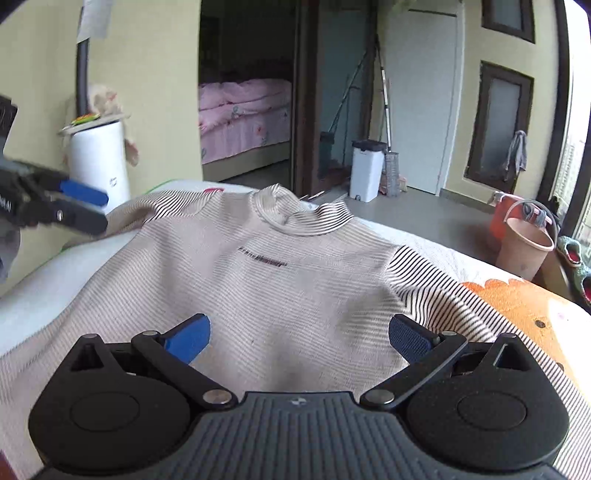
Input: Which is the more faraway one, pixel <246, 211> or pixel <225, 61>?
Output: Between pixel <225, 61> and pixel <246, 211>, the one that lies farther from the camera is pixel <225, 61>.
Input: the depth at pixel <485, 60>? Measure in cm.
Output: The camera's distance to pixel <485, 60> comes out to 126.9 cm.
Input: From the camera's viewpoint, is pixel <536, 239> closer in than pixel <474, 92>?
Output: Yes.
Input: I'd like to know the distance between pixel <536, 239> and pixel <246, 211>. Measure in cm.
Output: Measured point to point, pixel <536, 239> and pixel <246, 211> are 139.5 cm apart.
